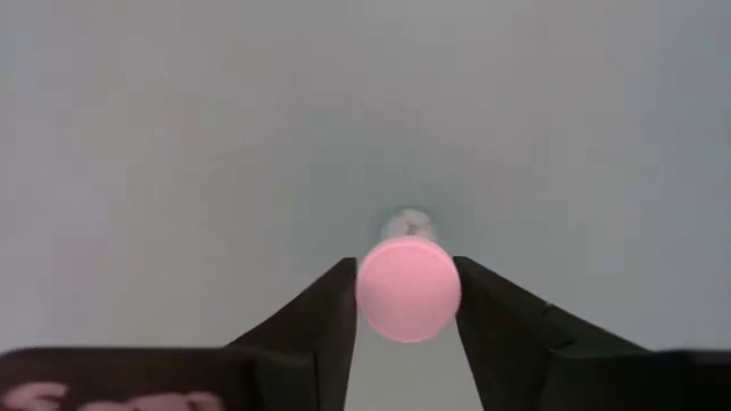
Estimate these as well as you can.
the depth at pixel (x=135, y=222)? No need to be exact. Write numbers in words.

Fifteen centimetres.

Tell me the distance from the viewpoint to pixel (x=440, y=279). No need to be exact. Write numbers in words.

Nine centimetres.

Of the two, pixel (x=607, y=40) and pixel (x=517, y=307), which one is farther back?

Pixel (x=607, y=40).

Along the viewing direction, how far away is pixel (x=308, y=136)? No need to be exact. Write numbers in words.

Fourteen centimetres.

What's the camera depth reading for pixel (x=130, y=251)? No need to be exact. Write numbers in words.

Fifteen centimetres.

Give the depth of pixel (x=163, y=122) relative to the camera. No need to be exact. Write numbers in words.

Fourteen centimetres.

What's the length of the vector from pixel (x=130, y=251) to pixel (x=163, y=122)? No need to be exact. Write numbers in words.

Six centimetres.

